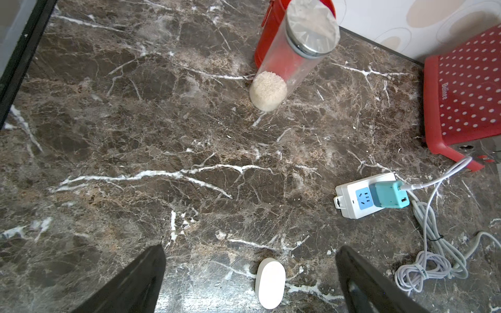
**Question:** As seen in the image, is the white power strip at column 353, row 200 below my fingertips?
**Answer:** No.

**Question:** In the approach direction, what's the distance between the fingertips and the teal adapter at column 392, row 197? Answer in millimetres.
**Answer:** 172 mm in the pointing direction.

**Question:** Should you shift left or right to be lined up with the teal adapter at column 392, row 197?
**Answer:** I'm going with right.

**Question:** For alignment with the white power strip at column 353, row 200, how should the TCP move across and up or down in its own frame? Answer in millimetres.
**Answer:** It's 192 mm right and 123 mm down in the gripper's frame.

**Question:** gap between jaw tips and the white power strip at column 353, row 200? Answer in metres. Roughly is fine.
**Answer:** The white power strip at column 353, row 200 is 0.30 m away.

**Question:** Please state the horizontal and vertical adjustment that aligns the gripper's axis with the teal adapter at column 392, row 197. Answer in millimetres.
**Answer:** In the tool frame, pointing the fingers straight at the teal adapter at column 392, row 197 calls for a shift of 243 mm right and 104 mm down.

